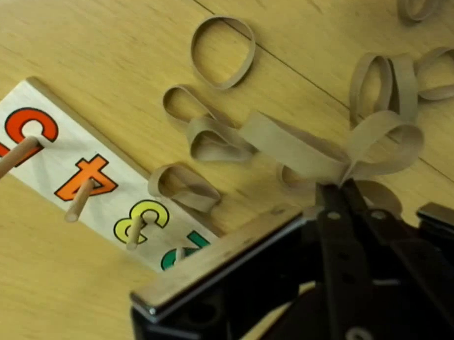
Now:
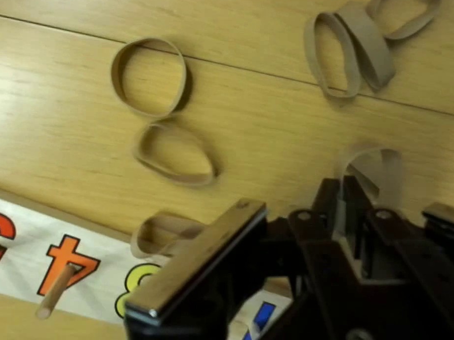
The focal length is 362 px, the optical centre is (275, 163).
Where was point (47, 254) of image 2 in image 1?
[76, 164]
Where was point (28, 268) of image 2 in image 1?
[55, 170]
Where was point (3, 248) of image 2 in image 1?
[40, 146]
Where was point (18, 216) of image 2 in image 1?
[64, 124]
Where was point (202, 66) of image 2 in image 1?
[266, 57]
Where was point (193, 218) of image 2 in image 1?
[205, 178]
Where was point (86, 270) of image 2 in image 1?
[103, 188]
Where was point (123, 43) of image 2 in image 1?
[211, 13]
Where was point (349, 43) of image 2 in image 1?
[389, 86]
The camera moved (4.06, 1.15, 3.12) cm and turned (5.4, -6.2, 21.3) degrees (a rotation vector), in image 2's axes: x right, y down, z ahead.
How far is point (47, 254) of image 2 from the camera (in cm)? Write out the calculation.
Same point in image 1: (76, 164)
Lens distortion: small
With the camera's turn undone = (76, 164) rotated by (-5.4, 6.2, -21.3) degrees = (141, 259)
Disparity in x = 141 − 47 = 94 px
Pixels from centre = 141 − 275 = -134 px
Depth = (focal length × move right − pixels from centre × move ahead) ÷ disparity = (362 × 4.06 − (-134) × 3.12) ÷ 94 = (1469.72 − (-418.08)) ÷ 94 = 1887.8 ÷ 94 = 20.1 cm
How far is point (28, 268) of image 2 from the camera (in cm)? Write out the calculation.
Same point in image 1: (55, 170)
Lens distortion: small
With the camera's turn undone = (55, 170) rotated by (-5.4, 6.2, -21.3) degrees = (124, 272)
Disparity in x = 124 − 28 = 96 px
Pixels from centre = 124 − 275 = -151 px
Depth = (focal length × move right − pixels from centre × move ahead) ÷ disparity = (362 × 4.06 − (-151) × 3.12) ÷ 96 = (1469.72 − (-471.12)) ÷ 96 = 1940.84 ÷ 96 = 20.2 cm
